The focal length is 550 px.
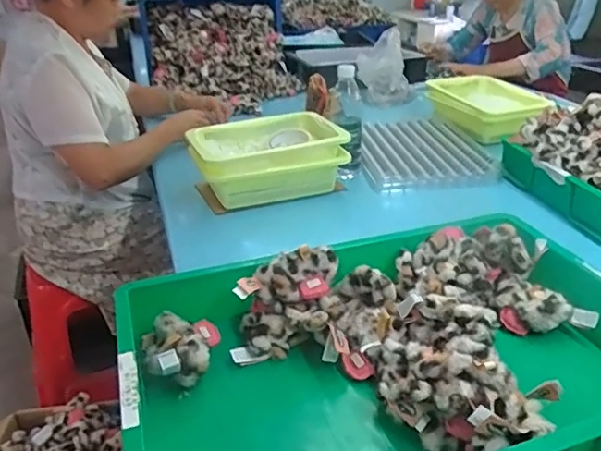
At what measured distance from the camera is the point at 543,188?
1042 millimetres

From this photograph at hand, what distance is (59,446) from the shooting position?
1.069m

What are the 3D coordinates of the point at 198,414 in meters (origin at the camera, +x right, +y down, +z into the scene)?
(-0.107, 0.198, 0.583)

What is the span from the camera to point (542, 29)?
1967 mm

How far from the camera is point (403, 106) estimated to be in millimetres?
1735

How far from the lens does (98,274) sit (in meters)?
1.386

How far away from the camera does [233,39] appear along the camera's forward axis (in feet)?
5.999

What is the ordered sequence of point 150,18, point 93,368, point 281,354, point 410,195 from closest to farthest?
point 281,354
point 410,195
point 93,368
point 150,18

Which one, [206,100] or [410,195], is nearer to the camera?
[410,195]

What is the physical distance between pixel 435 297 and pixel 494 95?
112.3cm

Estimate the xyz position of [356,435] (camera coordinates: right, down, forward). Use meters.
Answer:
(0.057, 0.212, 0.561)

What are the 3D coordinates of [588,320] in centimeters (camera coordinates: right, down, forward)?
(34.5, 11.3, 65.9)

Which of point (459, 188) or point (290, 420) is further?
point (459, 188)

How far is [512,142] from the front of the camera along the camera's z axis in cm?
111.0

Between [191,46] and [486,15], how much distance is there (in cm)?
122.7

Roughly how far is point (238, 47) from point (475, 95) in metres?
0.764

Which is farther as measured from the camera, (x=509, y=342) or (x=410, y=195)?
(x=410, y=195)

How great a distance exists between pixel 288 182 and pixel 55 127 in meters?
0.560

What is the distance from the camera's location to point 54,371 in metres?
1.528

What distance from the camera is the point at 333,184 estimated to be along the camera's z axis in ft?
3.555

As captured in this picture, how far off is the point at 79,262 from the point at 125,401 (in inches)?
37.63

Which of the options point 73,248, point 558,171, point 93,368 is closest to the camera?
point 558,171

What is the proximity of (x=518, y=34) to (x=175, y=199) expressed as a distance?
5.462ft
